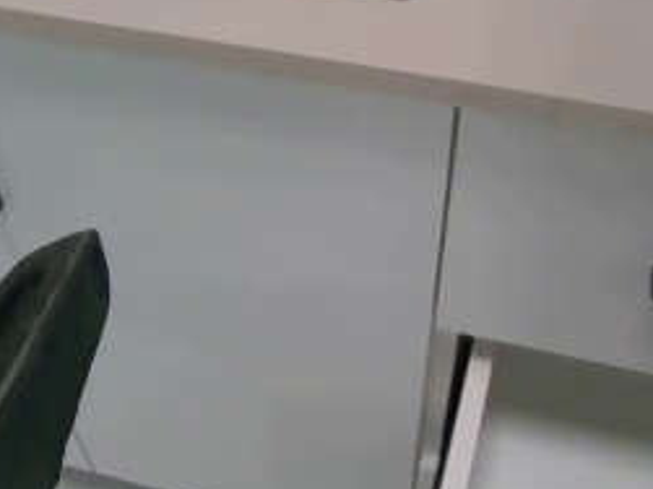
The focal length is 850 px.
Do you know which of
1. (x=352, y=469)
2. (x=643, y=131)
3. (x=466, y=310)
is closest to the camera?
(x=643, y=131)

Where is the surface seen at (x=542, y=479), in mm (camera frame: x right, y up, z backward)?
(183, -199, -701)

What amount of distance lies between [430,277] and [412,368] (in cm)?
10.7

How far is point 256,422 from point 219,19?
415mm

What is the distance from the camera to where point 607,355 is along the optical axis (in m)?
0.55

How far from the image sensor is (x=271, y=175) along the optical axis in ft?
1.68

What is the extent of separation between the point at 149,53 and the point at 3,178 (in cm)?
19.5

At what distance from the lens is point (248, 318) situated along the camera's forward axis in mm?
635

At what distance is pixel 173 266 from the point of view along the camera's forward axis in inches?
24.18

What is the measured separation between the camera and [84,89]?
50.4 cm

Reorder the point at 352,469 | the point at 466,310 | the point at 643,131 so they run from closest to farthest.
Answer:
1. the point at 643,131
2. the point at 466,310
3. the point at 352,469

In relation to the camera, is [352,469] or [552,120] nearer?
[552,120]

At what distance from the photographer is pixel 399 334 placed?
59.9cm

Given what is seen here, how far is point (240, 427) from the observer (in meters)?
0.77

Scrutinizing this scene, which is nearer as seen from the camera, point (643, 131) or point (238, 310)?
point (643, 131)

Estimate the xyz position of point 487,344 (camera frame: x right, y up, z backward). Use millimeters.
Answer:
(120, -75, -626)

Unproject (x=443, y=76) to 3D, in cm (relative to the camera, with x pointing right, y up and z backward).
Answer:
(5.6, 8.0, -41.1)

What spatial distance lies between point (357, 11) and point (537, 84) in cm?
10.3

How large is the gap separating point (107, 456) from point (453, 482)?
0.43 m

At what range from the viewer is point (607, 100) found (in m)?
0.40

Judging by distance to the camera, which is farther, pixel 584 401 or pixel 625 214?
pixel 584 401

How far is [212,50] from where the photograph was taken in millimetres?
437

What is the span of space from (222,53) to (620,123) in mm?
199
